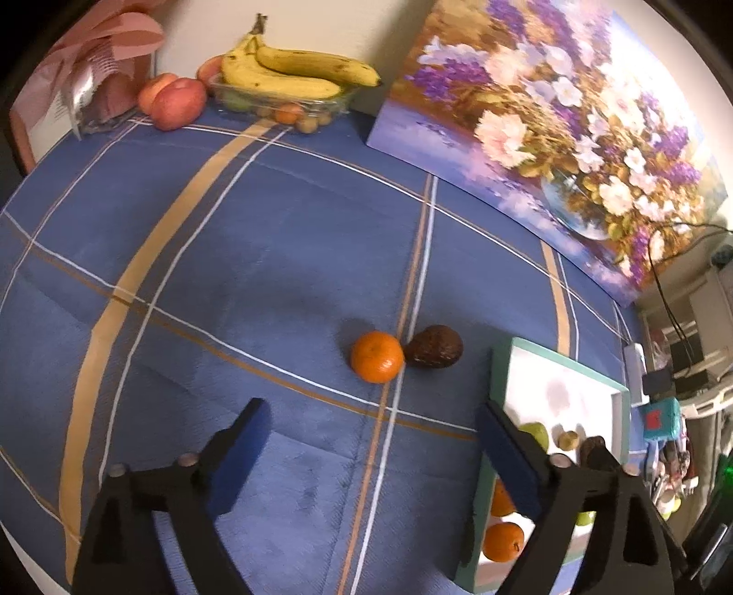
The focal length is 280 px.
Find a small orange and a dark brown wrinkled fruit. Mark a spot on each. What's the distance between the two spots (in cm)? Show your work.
Small orange: pixel (378, 358), depth ≈ 18.0 cm
Dark brown wrinkled fruit: pixel (439, 346), depth ≈ 19.9 cm
Difference in the image plane ≈ 4.5 cm
Depth difference = 19.9 − 18.0 = 1.9 cm
Total distance = √(difference in the image plane² + depth difference²) = √(4.5² + 1.9²) = 4.9 cm
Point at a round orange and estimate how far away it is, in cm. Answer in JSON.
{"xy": [502, 505], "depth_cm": 16.4}
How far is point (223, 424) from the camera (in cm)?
15.6
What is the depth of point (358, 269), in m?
0.230
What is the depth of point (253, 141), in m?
0.251
